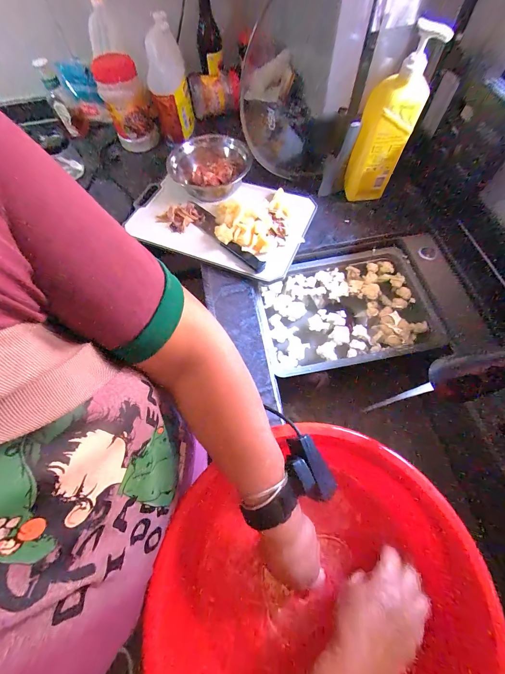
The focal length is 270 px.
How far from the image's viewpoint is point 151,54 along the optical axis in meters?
0.586

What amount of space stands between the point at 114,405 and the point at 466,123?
674 millimetres

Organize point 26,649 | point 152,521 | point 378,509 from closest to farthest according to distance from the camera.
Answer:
1. point 26,649
2. point 152,521
3. point 378,509

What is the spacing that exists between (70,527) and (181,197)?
0.663m

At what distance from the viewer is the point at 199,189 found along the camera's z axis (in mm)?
605

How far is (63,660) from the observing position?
15.5 cm

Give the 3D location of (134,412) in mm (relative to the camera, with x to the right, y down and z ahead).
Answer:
(-85, 54, 196)

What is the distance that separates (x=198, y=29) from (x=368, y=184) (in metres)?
0.552

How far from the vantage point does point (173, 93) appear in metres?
0.626

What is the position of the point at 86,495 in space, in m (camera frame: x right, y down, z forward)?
(-0.102, 0.097, 0.167)

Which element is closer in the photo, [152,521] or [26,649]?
[26,649]

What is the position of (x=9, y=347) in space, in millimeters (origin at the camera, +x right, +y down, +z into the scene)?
(-123, 5, 138)

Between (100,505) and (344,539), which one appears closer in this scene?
(100,505)

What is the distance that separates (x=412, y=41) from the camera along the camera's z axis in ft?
1.391

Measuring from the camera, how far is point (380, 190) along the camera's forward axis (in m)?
0.591

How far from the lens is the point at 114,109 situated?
2.170 feet

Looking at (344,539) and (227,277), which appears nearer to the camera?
(344,539)

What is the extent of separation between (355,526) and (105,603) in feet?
0.929

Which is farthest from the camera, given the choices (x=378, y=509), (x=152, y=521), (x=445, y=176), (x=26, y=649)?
(x=445, y=176)

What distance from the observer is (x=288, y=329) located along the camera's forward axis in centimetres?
56.4

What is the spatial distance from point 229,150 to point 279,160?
135mm

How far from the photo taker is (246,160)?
64.9 centimetres

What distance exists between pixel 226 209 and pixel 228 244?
8.9 cm
